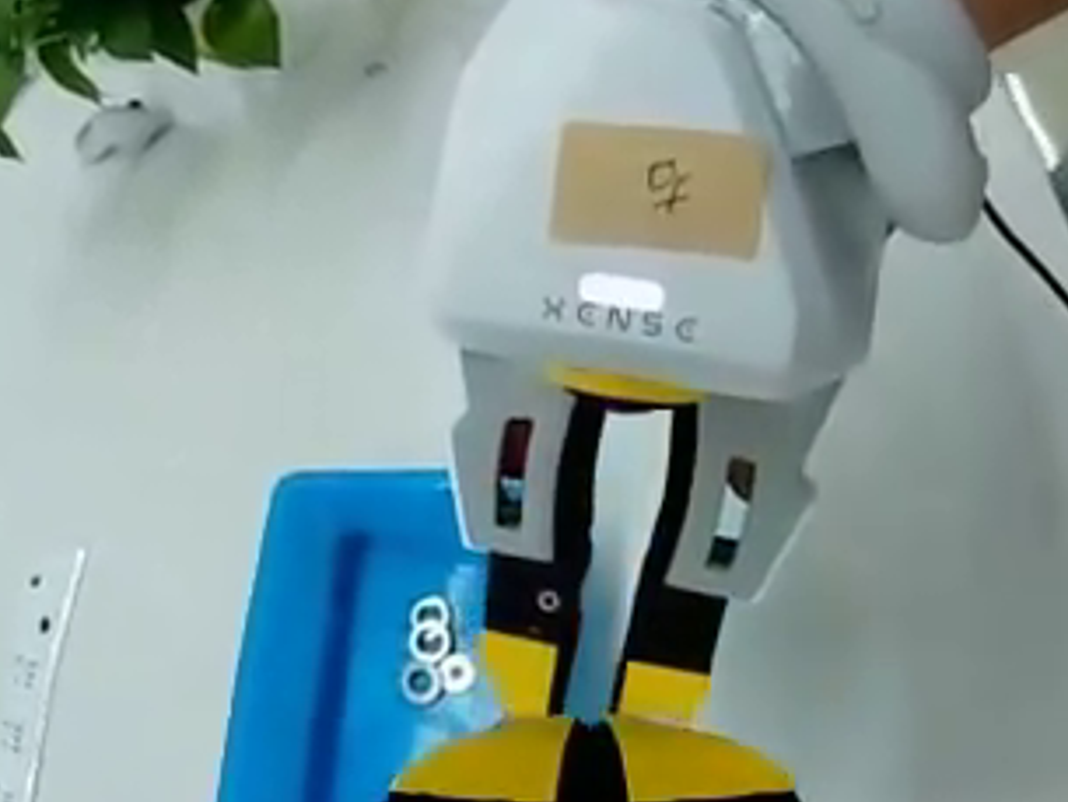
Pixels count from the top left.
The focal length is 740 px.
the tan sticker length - 26 mm
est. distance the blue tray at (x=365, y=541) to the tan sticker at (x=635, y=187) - 281 mm
